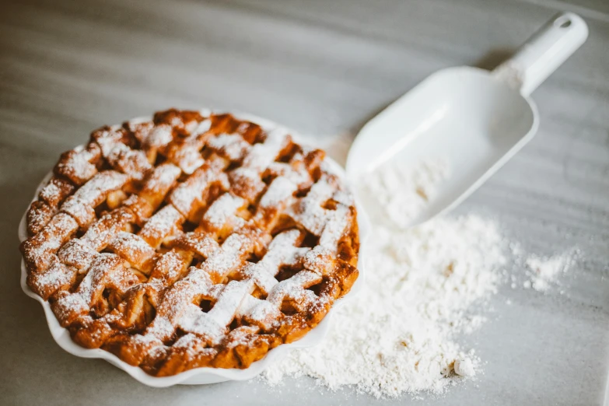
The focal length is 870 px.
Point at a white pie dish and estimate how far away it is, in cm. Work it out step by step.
Location: (199, 372)
Opposite edges: (56, 341), (361, 275)
Size in the image = sqrt((361 - 56)^2 + (341 - 275)^2) = 312 px
True size ≈ 21.0 cm
Distance = focal length * true size / size in the image = 870 * 21.0 / 312 = 58.6 cm
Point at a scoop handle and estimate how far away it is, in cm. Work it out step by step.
Location: (544, 52)
Opposite edges: (508, 82), (582, 19)
Size in the image = sqrt((582 - 508)^2 + (82 - 19)^2) = 97 px
True size ≈ 9.3 cm
Distance = focal length * true size / size in the image = 870 * 9.3 / 97 = 83.4 cm
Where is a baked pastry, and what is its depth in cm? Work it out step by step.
Location: (190, 240)
Opposite edges: (20, 247), (356, 233)
Size in the image = sqrt((356 - 20)^2 + (247 - 233)^2) = 336 px
True size ≈ 24.4 cm
Distance = focal length * true size / size in the image = 870 * 24.4 / 336 = 63.2 cm
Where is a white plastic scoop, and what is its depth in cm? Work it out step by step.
Location: (467, 117)
Opposite edges: (360, 197), (586, 36)
Size in the image = sqrt((586 - 360)^2 + (197 - 36)^2) = 277 px
True size ≈ 26.1 cm
Distance = focal length * true size / size in the image = 870 * 26.1 / 277 = 82.0 cm
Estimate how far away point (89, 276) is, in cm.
60.6
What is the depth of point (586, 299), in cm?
71.6
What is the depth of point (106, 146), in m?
0.672
